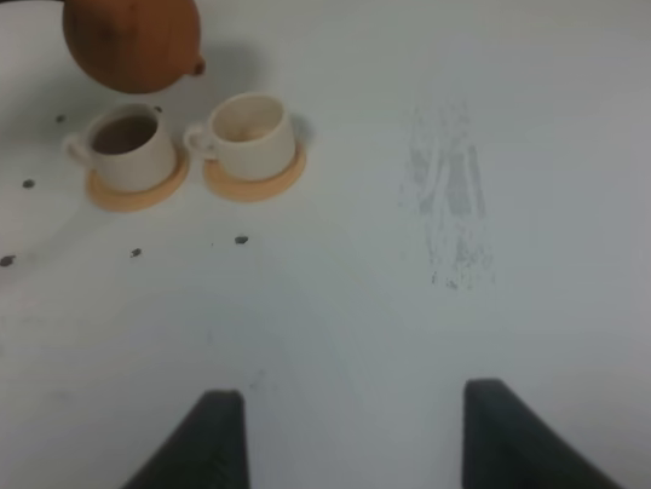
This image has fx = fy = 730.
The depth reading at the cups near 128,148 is 51.7 cm.
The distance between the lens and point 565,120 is 50.9 cm.
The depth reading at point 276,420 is 39.0 cm.
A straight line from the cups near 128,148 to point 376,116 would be 18.1 cm long.
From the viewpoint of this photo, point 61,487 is 38.2 cm away.
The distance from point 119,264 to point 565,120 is 31.9 cm.
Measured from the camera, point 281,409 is 39.4 cm away.
